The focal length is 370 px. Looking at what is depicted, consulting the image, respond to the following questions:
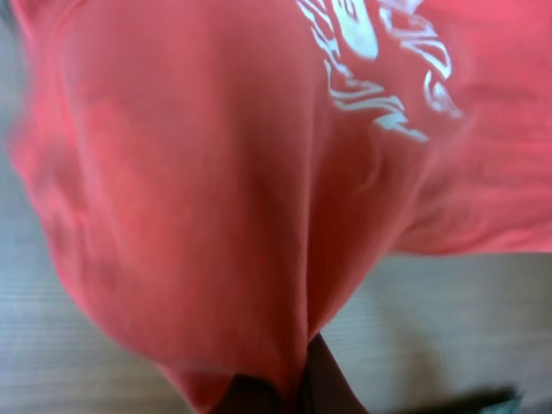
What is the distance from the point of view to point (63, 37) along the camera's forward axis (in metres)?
0.239

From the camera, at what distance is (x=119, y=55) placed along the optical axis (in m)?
0.253

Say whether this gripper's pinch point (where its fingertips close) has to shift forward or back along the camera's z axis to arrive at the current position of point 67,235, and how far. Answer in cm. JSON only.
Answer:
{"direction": "forward", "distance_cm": 18.0}

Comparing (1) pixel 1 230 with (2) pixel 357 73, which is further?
(2) pixel 357 73

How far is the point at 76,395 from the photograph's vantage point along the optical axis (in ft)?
1.063

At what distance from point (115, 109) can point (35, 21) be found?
6.5cm

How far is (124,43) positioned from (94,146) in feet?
0.237

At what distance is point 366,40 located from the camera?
30.3 cm

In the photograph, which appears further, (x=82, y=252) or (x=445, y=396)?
(x=445, y=396)

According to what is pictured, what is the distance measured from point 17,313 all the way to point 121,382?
108 mm

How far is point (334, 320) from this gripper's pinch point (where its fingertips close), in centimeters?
32.6

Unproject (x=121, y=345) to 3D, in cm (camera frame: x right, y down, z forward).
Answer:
(-13.1, 11.8, 32.1)

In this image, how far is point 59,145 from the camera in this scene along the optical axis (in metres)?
0.256

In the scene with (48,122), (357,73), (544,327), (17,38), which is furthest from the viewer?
(544,327)

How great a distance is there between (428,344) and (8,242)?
46.8 cm

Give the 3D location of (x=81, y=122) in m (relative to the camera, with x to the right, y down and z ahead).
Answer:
(-0.130, -0.057, 0.255)

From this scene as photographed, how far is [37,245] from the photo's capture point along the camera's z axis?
0.272 meters

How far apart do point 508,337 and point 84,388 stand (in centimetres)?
56.6

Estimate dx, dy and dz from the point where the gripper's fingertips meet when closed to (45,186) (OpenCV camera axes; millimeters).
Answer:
(-161, -48, 166)

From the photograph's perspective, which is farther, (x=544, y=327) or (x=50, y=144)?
(x=544, y=327)

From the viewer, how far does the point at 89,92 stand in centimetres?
25.2

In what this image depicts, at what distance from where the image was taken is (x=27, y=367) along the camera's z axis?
30.1 centimetres

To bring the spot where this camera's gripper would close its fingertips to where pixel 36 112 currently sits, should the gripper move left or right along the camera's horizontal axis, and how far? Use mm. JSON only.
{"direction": "left", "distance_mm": 157}

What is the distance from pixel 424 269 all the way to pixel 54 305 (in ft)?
1.210

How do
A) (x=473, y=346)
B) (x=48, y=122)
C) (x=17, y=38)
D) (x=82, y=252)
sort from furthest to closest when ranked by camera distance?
(x=473, y=346) → (x=82, y=252) → (x=48, y=122) → (x=17, y=38)

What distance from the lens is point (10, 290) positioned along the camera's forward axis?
276 mm

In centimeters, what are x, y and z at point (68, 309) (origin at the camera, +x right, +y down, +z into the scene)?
(-16.1, 8.0, 29.6)
